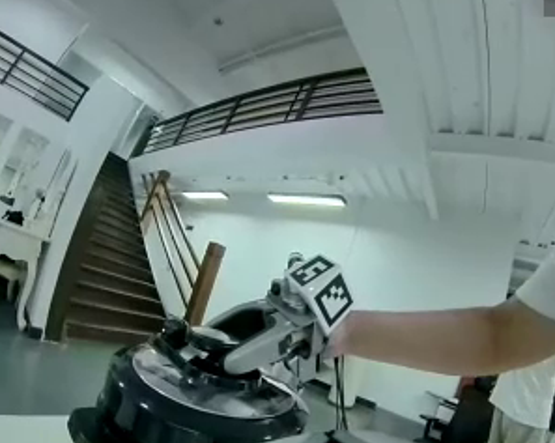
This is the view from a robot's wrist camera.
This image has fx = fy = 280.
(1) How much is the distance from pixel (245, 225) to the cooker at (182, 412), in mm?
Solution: 4657 mm
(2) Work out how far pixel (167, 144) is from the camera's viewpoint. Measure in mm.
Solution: 5465 mm
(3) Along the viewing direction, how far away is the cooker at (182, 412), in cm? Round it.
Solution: 20 cm
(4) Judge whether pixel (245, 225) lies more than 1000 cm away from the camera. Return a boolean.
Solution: false
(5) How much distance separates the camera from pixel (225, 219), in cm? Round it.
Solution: 520 cm
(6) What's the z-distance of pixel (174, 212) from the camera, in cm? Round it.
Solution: 413 cm
